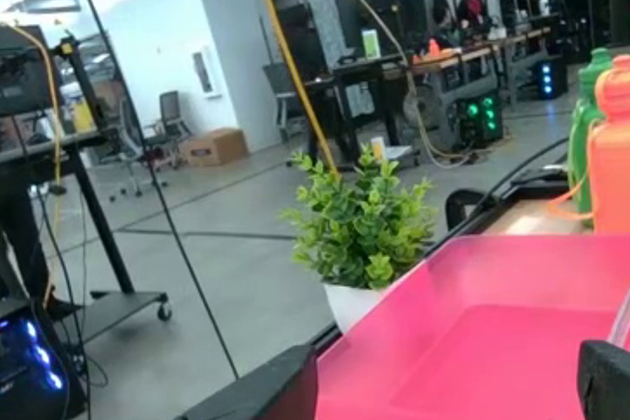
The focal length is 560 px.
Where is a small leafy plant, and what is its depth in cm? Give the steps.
Location: (363, 221)
Endpoints: (343, 286), (372, 153)
Span in pixels = √((372 - 343)² + (286 - 153)²) = 136 px
Real span ≈ 10.8 cm
Distance = focal length × real span / span in pixels = 560 × 10.8 / 136 = 44.5 cm
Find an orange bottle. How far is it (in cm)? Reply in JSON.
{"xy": [629, 146], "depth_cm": 44.9}
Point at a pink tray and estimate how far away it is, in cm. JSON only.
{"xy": [448, 377], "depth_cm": 43.5}
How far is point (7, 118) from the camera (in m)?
2.402
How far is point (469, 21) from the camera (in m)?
4.751
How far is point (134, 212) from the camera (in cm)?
471.3
